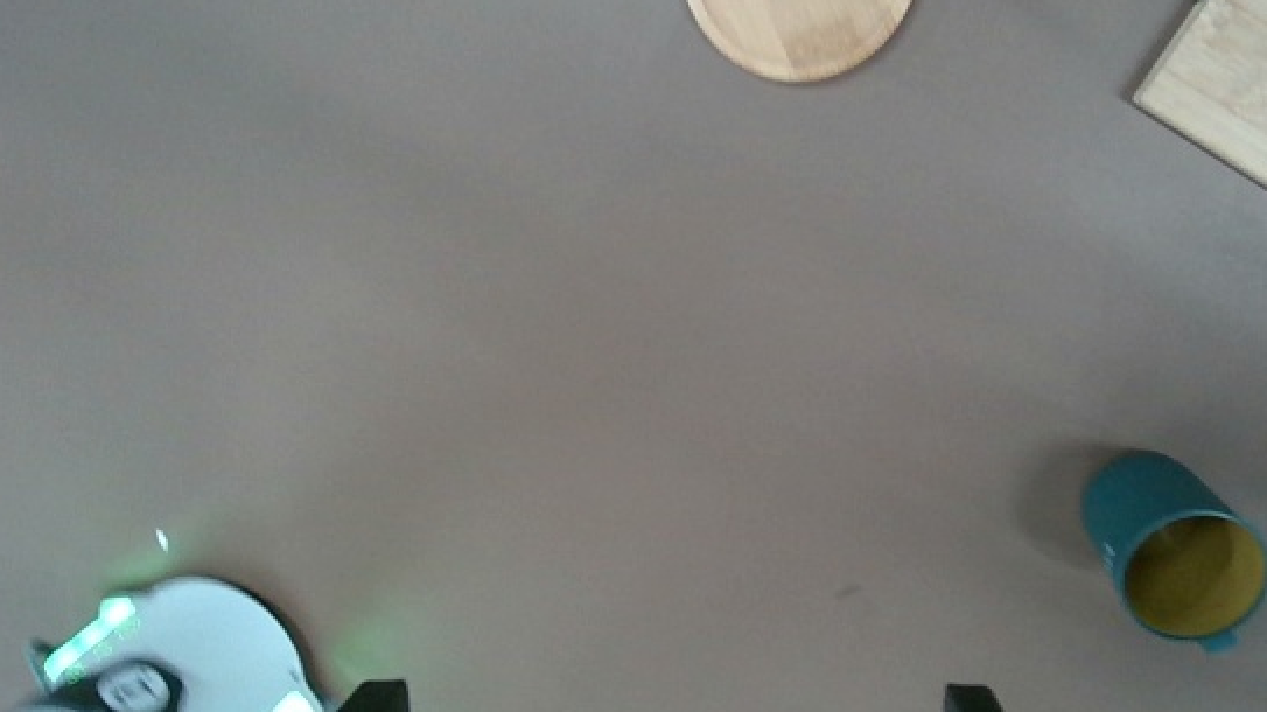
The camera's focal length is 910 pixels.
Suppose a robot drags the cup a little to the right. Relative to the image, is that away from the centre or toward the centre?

away from the centre

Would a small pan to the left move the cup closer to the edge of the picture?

yes

